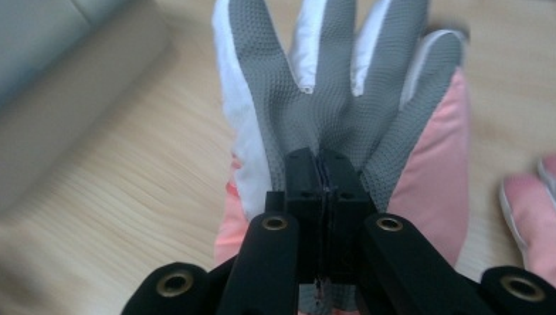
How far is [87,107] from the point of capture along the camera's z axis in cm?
28.0

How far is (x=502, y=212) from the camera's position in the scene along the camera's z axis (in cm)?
19.4

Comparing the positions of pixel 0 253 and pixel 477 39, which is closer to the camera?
pixel 0 253

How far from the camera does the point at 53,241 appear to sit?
0.25 meters

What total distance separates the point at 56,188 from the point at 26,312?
0.10 m

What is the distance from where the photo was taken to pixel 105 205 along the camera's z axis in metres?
0.26

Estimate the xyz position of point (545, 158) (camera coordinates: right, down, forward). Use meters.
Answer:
(0.180, 0.000, 0.202)

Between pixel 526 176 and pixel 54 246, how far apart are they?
13.69 inches

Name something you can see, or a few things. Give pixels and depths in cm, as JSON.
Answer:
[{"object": "glove", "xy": [324, 77], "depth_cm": 15.0}]

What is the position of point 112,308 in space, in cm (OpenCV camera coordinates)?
(-11.4, 10.5, 21.3)

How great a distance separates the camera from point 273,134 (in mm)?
128

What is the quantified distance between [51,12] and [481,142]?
1.602 feet

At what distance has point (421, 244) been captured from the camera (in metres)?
0.06

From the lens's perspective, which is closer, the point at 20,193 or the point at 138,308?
the point at 138,308

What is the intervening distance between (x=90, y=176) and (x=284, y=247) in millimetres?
270

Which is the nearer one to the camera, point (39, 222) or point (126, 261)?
point (126, 261)

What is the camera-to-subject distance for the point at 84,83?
26.8 cm

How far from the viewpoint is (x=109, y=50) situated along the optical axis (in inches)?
10.88
